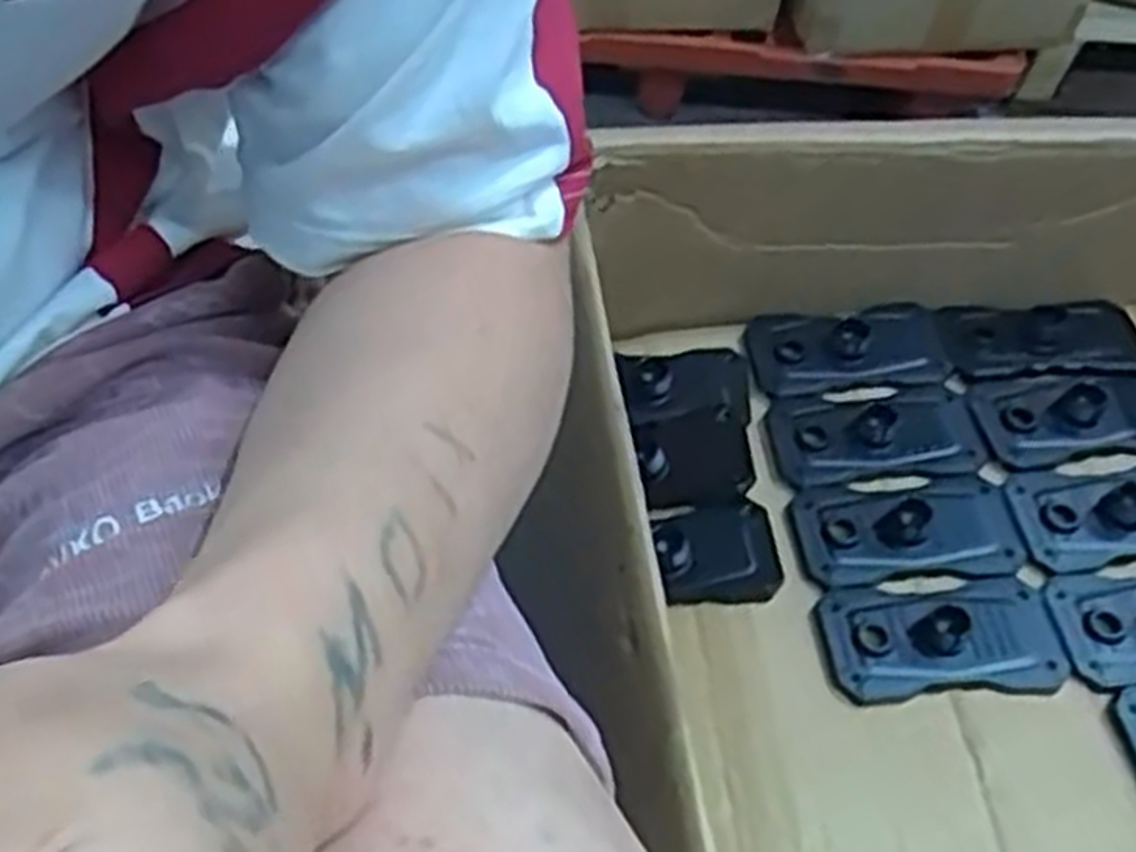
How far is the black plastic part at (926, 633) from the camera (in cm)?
57.1
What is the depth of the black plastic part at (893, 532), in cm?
61.2
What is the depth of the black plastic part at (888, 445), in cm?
65.0
